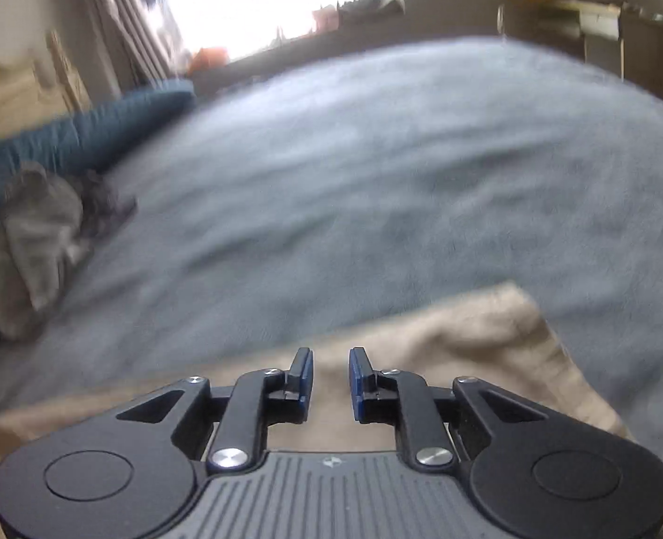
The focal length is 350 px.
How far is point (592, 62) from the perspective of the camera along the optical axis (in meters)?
0.961

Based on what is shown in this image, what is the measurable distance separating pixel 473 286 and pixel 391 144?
0.246m

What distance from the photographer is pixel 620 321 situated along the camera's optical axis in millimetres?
144

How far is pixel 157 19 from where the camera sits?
58.54 inches

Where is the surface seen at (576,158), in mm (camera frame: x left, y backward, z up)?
(-242, -272, 111)

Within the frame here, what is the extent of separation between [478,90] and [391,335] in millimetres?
490

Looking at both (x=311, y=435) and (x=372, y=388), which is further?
(x=311, y=435)

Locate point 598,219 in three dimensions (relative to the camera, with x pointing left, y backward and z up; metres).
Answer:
(-0.200, -0.205, 0.038)

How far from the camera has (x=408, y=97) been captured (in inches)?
20.43

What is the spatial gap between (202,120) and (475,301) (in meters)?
0.931

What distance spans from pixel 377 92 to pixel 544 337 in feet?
1.847

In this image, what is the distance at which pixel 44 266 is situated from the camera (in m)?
0.387

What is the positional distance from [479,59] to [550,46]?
1033mm

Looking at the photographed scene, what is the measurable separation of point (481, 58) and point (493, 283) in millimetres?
778

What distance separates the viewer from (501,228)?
22.9 cm

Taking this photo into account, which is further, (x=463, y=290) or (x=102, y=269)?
(x=102, y=269)

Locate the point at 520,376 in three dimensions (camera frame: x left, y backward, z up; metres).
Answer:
(-0.091, -0.145, -0.051)

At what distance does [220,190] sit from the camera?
0.424m

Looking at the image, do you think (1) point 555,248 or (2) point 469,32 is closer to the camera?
(1) point 555,248

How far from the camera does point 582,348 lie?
0.143m

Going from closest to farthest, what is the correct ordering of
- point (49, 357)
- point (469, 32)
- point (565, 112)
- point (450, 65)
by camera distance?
1. point (49, 357)
2. point (565, 112)
3. point (450, 65)
4. point (469, 32)

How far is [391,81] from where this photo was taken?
0.630 metres

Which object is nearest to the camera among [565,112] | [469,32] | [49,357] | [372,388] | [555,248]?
[372,388]
